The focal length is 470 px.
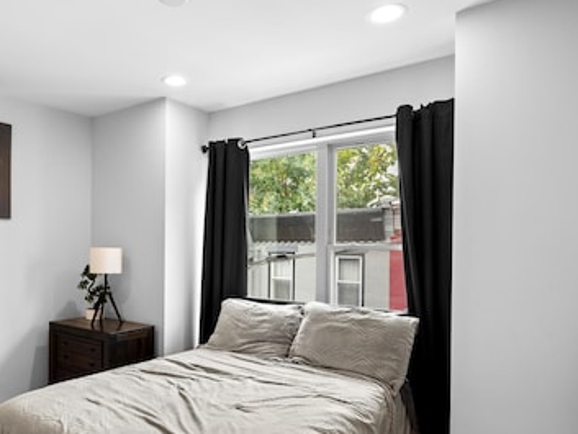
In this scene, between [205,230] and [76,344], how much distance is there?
1.34 m

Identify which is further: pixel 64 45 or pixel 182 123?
pixel 182 123

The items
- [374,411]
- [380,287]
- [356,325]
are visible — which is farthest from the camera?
[380,287]

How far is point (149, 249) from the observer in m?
3.59

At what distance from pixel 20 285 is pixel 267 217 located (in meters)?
2.05

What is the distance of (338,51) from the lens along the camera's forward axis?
2.92 m

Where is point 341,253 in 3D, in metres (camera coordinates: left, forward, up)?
(-0.35, 3.47, -0.27)

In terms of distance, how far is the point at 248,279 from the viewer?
374 cm

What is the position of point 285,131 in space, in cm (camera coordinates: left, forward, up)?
(5, 364, 63)

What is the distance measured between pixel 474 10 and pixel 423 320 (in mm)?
1628

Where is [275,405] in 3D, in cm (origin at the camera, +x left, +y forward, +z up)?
(7, 210, -86)

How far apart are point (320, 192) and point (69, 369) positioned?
2343 mm

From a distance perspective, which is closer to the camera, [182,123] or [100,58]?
[100,58]

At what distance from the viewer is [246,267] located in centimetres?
368

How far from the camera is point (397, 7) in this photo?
2432 millimetres

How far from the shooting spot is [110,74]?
307 cm

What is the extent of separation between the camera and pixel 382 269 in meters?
3.30

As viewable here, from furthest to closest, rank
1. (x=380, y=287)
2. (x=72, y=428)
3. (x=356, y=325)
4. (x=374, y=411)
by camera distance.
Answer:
1. (x=380, y=287)
2. (x=356, y=325)
3. (x=374, y=411)
4. (x=72, y=428)

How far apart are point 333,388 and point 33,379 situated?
2598 millimetres

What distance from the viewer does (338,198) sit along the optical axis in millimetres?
3547

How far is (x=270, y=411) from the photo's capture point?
2002mm

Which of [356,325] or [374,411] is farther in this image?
[356,325]

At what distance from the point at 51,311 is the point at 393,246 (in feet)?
9.01
